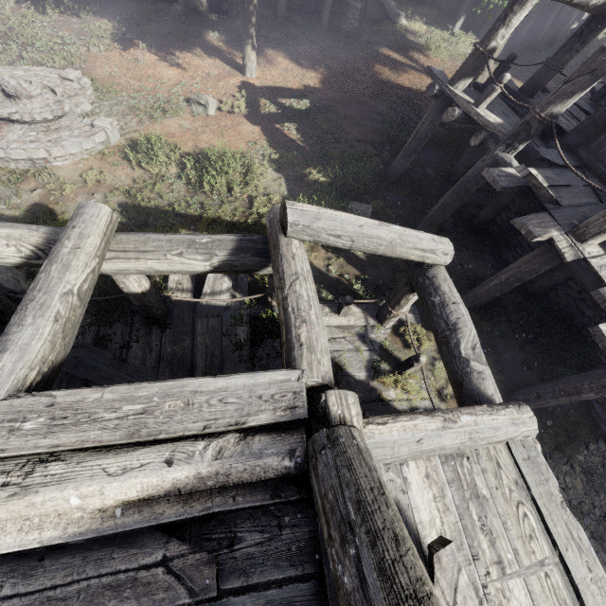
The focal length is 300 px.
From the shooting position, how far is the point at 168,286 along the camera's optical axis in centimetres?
601

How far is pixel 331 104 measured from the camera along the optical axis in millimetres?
11594

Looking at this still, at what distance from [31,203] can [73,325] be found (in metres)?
6.62

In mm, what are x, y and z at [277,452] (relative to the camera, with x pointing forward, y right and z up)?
(2062, -171, -1015)

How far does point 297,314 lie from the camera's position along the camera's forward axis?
279 cm

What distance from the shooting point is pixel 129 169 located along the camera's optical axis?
7.98 m

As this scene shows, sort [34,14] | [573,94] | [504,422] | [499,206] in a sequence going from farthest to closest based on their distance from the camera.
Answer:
[34,14], [499,206], [573,94], [504,422]

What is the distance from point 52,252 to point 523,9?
8795 mm

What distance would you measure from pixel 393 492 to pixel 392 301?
3.84 metres

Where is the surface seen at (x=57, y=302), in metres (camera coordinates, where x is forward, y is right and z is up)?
(2.53, -2.05, 0.00)

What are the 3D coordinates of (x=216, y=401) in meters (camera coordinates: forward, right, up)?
(2.19, -0.62, -0.71)

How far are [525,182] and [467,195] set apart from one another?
4.76 ft

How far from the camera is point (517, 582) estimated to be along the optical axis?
7.47ft

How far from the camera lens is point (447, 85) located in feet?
23.1

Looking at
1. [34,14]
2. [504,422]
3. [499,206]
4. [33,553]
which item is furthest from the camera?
[34,14]

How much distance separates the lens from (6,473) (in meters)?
1.73

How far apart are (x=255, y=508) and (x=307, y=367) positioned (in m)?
1.02

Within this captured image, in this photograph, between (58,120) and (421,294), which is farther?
(58,120)

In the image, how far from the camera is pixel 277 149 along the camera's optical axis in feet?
30.6

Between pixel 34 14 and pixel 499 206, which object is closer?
pixel 499 206

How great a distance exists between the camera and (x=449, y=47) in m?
16.7

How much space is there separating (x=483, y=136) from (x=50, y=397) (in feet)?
26.1

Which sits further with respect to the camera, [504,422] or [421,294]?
[421,294]
